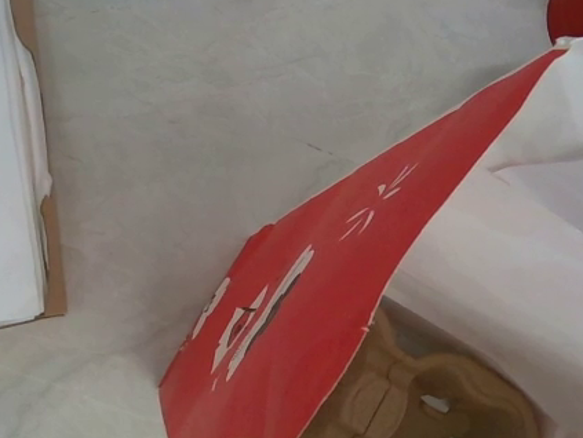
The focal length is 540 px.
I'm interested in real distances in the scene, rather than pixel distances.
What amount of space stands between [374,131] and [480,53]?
100 millimetres

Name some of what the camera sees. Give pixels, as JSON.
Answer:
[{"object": "red bag", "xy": [336, 277]}]

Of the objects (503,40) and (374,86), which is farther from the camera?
(503,40)

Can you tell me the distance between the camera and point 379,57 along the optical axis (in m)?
0.38

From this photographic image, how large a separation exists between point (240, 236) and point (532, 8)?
0.27m

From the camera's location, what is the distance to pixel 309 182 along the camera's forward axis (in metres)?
0.35

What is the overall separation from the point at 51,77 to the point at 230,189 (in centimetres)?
12.7

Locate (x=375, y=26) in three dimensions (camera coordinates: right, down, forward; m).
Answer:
(0.056, -0.129, 0.380)

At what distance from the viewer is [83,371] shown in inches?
12.07

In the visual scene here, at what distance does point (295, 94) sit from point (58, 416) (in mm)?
247

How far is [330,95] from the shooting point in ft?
1.20

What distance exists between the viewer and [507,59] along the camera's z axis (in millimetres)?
399

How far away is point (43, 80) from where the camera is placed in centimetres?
32.4

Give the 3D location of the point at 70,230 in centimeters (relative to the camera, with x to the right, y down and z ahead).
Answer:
(-13.2, 0.7, 31.6)

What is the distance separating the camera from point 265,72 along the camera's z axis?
1.172ft

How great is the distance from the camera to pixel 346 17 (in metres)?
0.38

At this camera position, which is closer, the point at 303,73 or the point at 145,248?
the point at 145,248

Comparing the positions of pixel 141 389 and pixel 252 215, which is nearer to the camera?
pixel 141 389
